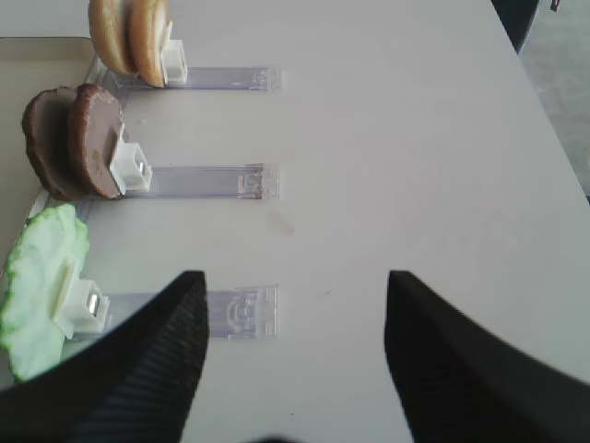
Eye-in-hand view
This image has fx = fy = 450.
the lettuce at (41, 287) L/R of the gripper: Left.
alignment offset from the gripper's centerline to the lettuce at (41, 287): Left: 15.1 cm, down: 7.6 cm.
